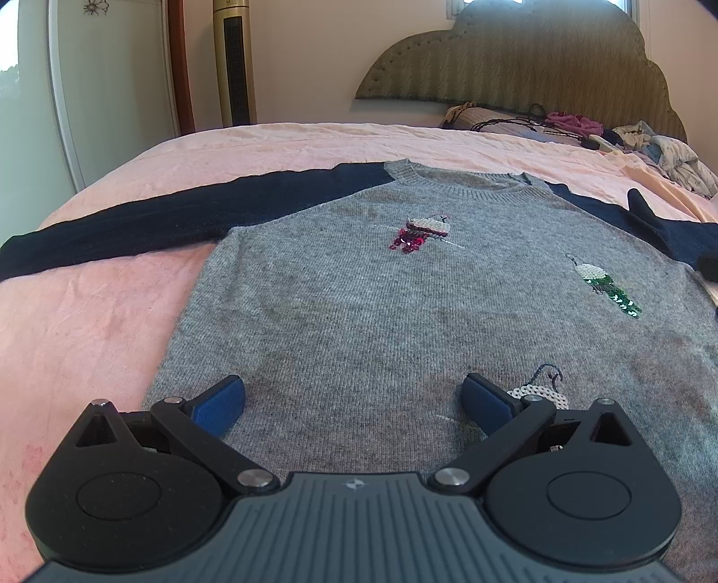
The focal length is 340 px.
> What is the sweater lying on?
A bed with a pink sheet
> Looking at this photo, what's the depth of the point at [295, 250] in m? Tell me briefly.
Close to 0.222 m.
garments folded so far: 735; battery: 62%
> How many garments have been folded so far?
735 garments
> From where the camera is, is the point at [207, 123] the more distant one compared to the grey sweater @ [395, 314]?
Yes
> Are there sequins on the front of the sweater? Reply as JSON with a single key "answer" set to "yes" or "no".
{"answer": "yes"}
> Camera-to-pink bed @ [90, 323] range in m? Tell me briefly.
It's 0.164 m away.
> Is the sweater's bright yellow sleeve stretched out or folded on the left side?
It's stretched out, but it's navy, not yellow.
